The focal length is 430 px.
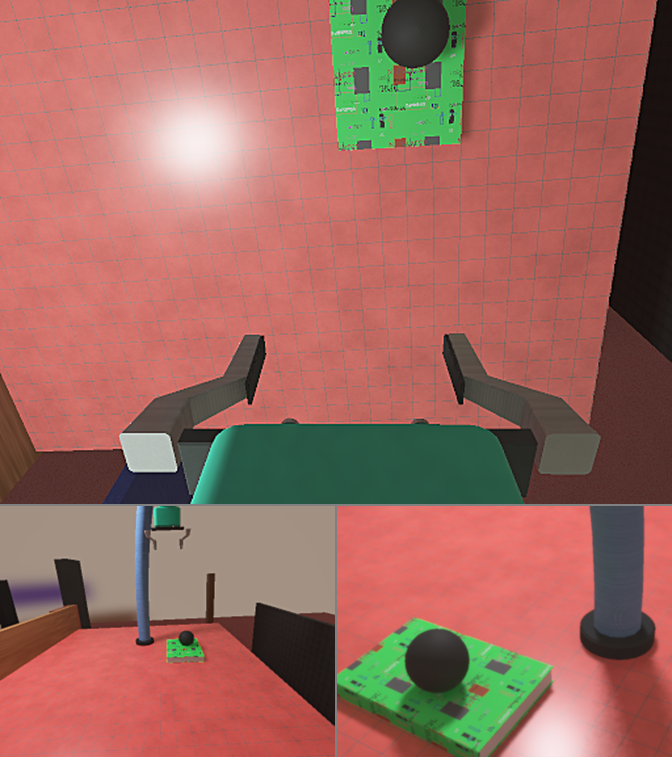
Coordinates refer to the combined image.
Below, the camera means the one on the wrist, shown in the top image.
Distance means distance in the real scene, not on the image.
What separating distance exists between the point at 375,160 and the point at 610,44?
28.1 cm

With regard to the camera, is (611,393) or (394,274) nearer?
(394,274)

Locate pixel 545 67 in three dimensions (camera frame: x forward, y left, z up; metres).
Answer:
(0.484, -0.233, 0.205)

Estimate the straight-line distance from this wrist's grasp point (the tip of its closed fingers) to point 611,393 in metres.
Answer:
1.997

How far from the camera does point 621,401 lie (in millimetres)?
1765

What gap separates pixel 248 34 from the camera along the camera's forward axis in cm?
48.5

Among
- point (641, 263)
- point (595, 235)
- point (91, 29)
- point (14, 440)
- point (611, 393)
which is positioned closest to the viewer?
point (91, 29)

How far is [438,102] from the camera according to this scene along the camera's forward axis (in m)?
0.482

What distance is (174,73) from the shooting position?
0.504m

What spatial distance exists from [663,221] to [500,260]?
1.559 feet

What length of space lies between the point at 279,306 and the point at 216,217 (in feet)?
0.499

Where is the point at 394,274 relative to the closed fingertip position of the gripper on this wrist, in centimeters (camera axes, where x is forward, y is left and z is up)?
(41.3, -7.2, 0.6)

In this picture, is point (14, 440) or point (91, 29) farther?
point (14, 440)

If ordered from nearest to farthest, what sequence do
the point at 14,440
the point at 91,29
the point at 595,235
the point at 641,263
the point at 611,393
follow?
the point at 91,29 → the point at 595,235 → the point at 14,440 → the point at 641,263 → the point at 611,393

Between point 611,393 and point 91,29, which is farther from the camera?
point 611,393

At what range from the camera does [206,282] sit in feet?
1.985

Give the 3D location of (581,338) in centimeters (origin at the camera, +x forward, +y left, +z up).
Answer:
(61.0, -34.5, -12.1)

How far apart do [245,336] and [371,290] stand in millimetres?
434

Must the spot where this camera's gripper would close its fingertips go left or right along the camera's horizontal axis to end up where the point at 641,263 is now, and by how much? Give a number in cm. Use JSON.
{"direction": "right", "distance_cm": 62.1}

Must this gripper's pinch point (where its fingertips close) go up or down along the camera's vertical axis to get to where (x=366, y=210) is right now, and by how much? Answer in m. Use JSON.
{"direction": "up", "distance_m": 0.090}

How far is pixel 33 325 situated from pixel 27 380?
4.15 inches

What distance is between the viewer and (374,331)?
622mm

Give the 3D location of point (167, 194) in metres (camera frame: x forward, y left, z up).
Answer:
(0.560, 0.217, 0.074)

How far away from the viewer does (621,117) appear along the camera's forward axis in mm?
499

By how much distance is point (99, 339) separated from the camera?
2.130 feet

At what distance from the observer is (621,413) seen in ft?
5.862

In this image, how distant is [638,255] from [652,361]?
107.4 cm
